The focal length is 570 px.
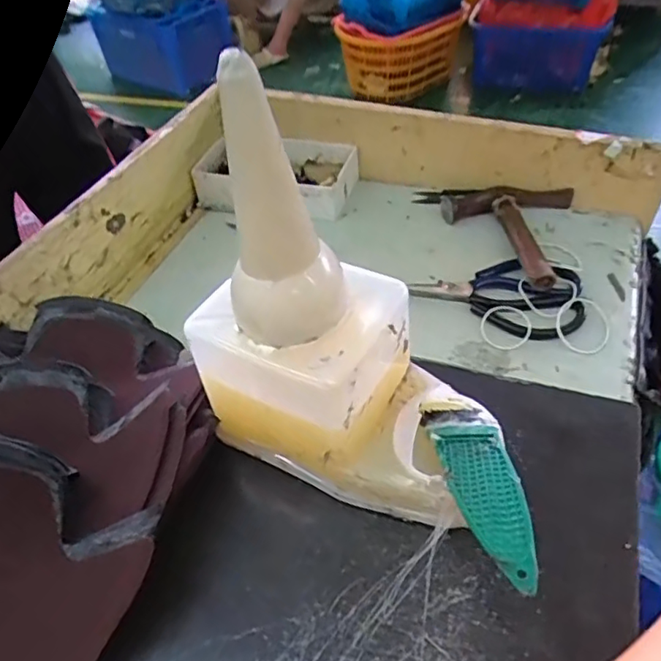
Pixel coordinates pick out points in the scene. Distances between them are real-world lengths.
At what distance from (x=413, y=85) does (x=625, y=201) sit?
6.378ft

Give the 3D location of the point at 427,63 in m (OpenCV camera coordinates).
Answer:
(0.397, -1.094, 2.327)

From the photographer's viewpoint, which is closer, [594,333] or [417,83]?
[594,333]

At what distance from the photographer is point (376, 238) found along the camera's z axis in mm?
685

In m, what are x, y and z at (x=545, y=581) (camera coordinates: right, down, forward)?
(0.132, 0.154, 0.349)

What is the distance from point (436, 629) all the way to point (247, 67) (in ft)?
1.053

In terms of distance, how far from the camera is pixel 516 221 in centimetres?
60.4

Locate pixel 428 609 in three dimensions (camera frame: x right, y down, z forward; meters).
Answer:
(0.059, 0.168, 0.343)

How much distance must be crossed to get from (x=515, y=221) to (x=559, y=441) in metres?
0.273

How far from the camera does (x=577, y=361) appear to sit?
1.633 feet

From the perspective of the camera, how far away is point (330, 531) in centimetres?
38.3

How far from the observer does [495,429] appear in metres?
0.363

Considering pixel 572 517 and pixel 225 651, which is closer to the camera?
pixel 225 651

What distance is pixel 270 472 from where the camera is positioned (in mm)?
412

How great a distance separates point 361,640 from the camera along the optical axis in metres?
0.334

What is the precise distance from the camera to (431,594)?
34.9 centimetres

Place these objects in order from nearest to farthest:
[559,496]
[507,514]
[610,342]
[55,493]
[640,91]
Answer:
[507,514] → [55,493] → [559,496] → [610,342] → [640,91]

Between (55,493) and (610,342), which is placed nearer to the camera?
(55,493)

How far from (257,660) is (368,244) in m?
0.469

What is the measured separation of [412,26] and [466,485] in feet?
7.382

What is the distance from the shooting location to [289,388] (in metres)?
0.331

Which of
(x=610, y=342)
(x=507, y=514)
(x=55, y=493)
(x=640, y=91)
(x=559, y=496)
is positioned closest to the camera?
(x=507, y=514)
